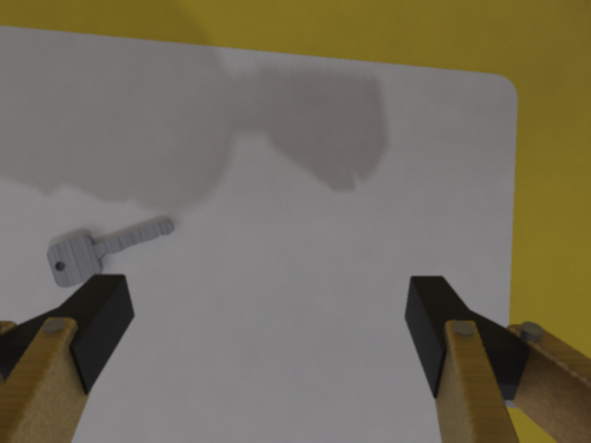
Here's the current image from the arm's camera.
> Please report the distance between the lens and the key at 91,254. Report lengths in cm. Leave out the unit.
15.7
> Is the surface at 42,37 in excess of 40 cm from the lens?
no
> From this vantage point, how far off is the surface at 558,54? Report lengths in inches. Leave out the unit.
6.9
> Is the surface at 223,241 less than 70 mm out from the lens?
no
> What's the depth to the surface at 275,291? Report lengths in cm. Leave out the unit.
16.2
